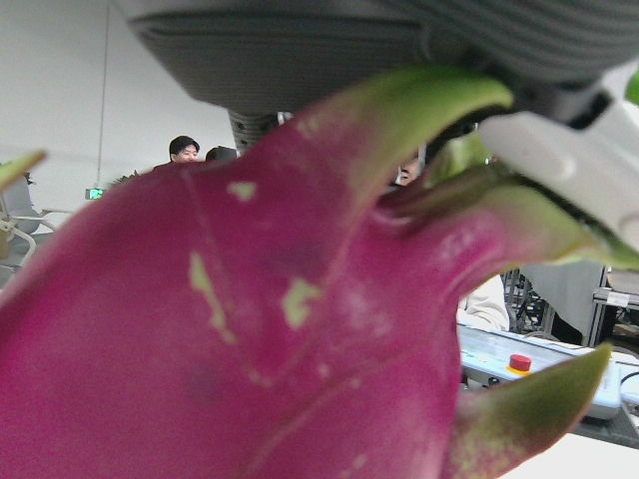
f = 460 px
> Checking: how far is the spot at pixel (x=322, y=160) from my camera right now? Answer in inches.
3 in
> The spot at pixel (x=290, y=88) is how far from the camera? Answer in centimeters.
9 cm
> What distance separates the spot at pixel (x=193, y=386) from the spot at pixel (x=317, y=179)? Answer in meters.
0.04 m
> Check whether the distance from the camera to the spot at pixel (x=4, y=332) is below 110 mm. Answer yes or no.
Yes
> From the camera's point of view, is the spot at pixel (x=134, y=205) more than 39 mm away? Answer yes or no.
Yes
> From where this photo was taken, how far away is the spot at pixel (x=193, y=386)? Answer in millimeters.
73 mm
